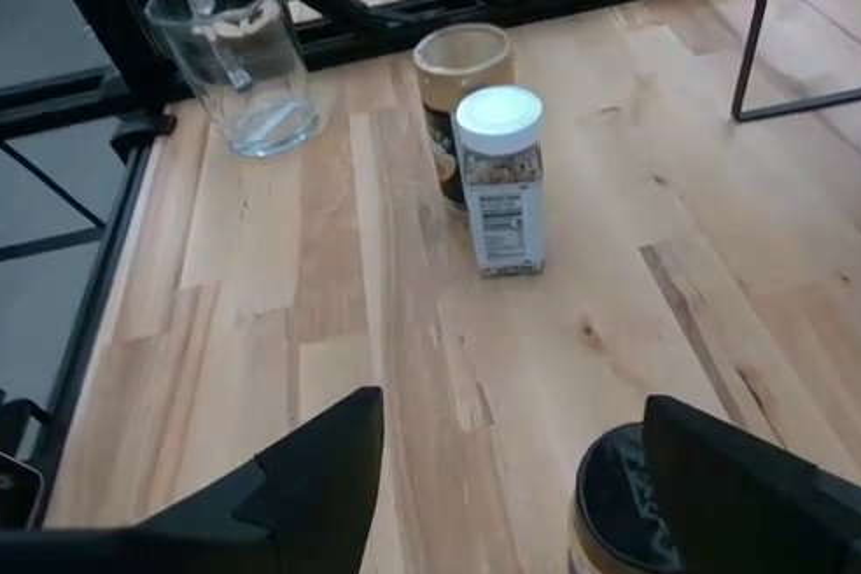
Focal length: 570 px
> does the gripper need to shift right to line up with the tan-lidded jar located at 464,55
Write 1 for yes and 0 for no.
0
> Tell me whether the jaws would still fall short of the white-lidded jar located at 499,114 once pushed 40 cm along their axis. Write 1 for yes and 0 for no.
0
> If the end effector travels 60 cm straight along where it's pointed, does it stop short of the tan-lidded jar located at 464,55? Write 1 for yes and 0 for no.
0
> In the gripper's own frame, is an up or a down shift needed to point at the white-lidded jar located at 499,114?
up
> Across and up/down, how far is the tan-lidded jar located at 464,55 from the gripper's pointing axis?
left: 1.1 cm, up: 8.5 cm
